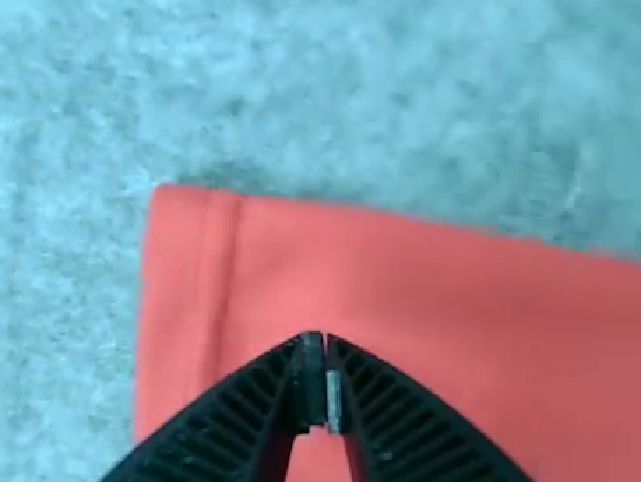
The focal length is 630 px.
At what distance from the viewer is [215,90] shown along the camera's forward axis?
0.134 meters

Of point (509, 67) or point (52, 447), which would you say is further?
point (52, 447)

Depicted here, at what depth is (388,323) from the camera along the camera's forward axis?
0.146 metres

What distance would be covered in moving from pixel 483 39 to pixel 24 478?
0.149m

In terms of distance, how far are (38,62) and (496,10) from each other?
9.4cm

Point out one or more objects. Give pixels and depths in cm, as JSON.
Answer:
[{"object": "red shirt", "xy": [545, 337], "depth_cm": 14.7}]

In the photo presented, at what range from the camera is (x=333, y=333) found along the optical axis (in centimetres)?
14.3

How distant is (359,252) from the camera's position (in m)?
0.143

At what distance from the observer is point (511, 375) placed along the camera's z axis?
0.481ft

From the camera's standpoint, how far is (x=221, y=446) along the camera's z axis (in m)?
0.096

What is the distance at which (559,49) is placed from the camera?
13.3 centimetres

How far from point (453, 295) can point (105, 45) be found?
0.301 feet

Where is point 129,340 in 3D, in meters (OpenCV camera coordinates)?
(-0.044, 0.023, 0.150)

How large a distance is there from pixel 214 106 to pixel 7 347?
74 millimetres

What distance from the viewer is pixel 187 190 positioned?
0.139 m

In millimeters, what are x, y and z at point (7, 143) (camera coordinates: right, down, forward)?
(-65, -20, 137)
